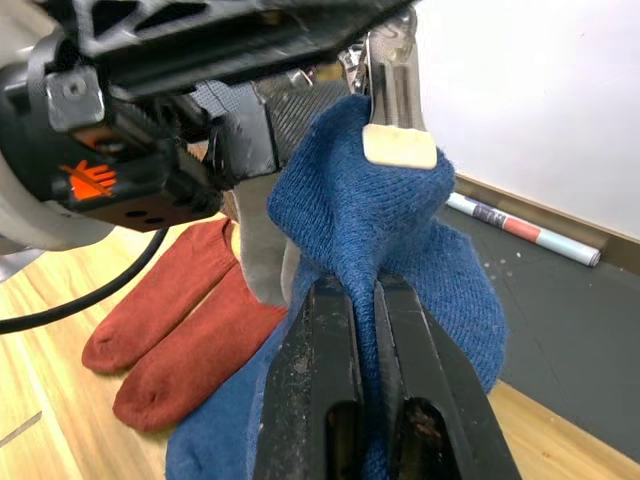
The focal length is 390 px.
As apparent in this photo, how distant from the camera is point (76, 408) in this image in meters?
0.33

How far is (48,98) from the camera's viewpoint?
0.294 ft

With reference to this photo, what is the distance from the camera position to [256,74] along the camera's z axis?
0.09 metres

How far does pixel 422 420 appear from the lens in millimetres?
60

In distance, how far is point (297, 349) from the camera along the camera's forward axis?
7.0cm

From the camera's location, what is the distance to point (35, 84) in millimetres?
96

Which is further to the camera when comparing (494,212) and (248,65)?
(494,212)

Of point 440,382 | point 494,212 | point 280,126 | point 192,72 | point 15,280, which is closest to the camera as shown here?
point 440,382

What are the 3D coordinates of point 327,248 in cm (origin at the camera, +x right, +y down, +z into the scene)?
(0.2, 0.3, 10.2)

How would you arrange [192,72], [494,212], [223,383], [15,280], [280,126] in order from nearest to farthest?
[192,72]
[280,126]
[223,383]
[15,280]
[494,212]

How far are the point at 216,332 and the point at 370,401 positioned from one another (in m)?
0.29

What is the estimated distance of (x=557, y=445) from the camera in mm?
234

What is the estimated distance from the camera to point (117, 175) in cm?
10.6

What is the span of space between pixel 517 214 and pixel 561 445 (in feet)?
3.37

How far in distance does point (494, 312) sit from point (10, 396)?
1.403 ft

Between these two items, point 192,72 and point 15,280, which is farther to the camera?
point 15,280

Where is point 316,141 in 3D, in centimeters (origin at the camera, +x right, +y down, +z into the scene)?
(-0.1, -2.7, 10.9)

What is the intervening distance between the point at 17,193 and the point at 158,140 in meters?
0.05

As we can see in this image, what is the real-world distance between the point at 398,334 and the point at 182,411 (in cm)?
28.2

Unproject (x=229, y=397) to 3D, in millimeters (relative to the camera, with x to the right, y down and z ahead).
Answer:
(-70, 124, 299)

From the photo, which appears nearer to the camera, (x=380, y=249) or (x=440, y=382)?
(x=440, y=382)

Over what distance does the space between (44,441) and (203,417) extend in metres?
0.14

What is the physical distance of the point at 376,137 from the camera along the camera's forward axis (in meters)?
0.11
